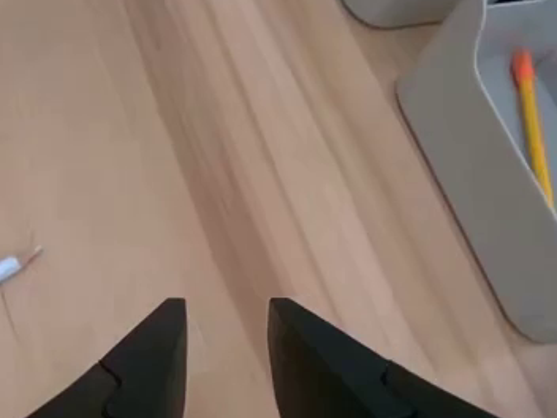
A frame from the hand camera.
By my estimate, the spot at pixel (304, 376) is 3 inches from the camera.
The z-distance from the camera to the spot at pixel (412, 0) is 13 inches.
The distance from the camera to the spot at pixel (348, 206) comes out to 11 inches.
